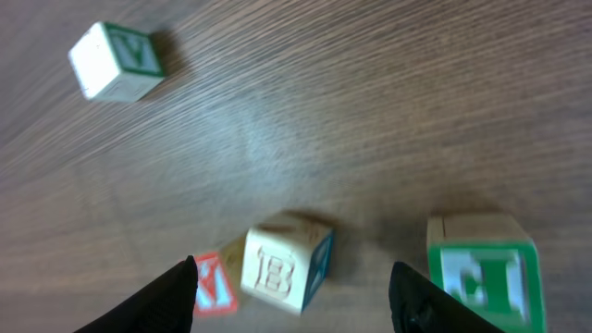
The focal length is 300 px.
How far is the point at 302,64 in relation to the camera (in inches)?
5.46

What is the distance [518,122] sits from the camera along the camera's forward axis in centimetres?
10.8

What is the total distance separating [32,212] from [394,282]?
31.6 cm

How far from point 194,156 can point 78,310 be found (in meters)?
0.20

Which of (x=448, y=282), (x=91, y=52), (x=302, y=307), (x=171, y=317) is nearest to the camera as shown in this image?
(x=171, y=317)

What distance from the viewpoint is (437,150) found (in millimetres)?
120

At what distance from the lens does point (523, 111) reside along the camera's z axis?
10.6 centimetres

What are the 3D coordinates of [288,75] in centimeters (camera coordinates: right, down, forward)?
(-0.2, -4.3, 14.3)

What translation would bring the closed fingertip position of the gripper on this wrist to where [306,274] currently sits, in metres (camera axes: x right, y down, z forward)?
(0.006, 0.008, 0.025)

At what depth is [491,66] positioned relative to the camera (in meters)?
0.11

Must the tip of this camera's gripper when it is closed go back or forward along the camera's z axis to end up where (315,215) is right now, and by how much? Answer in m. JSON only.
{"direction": "forward", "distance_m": 0.052}

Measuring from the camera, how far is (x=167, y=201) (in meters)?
0.19

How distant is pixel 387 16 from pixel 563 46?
6.0 centimetres

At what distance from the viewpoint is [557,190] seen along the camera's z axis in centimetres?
10.6

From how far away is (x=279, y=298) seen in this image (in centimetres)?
12.6

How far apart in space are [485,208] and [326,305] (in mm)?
88

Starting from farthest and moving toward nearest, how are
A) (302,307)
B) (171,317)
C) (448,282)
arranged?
(302,307) → (448,282) → (171,317)

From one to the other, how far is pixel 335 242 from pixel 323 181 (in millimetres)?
30

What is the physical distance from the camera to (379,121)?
128 mm

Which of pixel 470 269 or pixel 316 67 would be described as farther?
pixel 316 67

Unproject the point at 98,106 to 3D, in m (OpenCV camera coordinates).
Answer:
(-0.134, -0.040, 0.205)

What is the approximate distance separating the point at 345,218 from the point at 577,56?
10.2 centimetres

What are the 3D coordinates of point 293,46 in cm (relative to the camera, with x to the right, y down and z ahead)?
(0.0, -5.5, 14.0)

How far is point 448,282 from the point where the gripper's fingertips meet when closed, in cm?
5.1

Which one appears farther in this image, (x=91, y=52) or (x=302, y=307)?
(x=91, y=52)

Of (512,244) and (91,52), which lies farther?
(91,52)

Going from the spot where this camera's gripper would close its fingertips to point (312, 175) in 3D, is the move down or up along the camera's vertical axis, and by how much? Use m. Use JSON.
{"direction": "up", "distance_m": 0.030}
